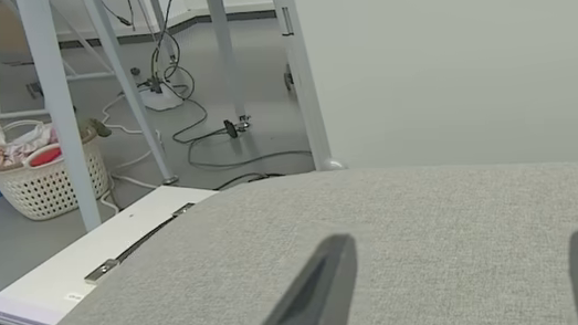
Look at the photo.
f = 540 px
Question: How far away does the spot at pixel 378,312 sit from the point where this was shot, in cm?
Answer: 29.6

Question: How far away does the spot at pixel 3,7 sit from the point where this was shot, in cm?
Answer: 247.4

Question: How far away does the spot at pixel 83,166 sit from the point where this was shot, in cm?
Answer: 119.0

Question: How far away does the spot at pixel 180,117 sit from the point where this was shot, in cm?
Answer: 200.7

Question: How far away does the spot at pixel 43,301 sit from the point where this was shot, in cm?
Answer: 79.4

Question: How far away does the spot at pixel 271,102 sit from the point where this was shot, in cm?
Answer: 194.3

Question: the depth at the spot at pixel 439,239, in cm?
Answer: 34.3

